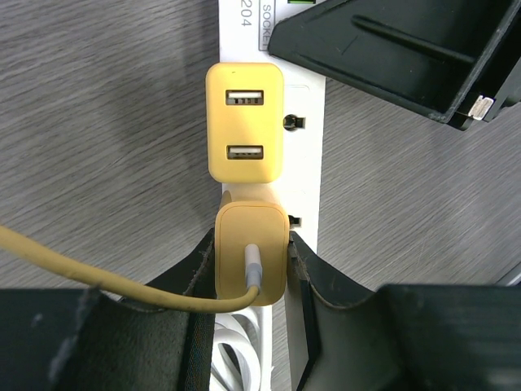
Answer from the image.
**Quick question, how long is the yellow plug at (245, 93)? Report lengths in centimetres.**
4.3

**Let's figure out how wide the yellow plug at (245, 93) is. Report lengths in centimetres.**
2.7

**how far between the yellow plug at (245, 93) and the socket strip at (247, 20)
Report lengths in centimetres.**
4.7

